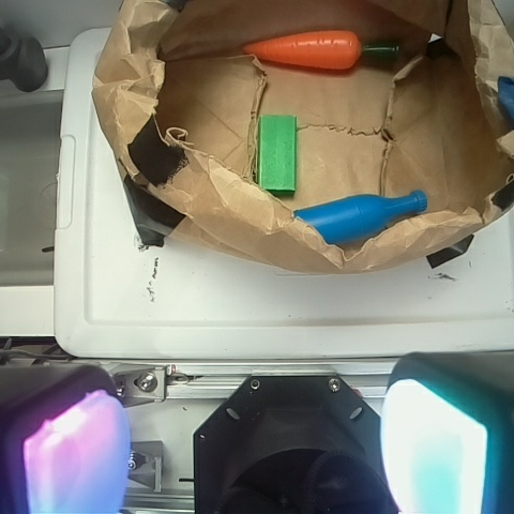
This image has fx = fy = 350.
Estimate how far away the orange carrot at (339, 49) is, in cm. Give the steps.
Real size ≈ 12.9 cm
Endpoints: (243, 49), (397, 49)
Size in pixels = 397 - 243 = 154 px
Depth = focal length * real size / size in pixels = 350 * 12.9 / 154 = 29.3 cm
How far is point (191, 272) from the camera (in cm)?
28.6
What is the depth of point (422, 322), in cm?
27.5
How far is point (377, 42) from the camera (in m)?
0.284
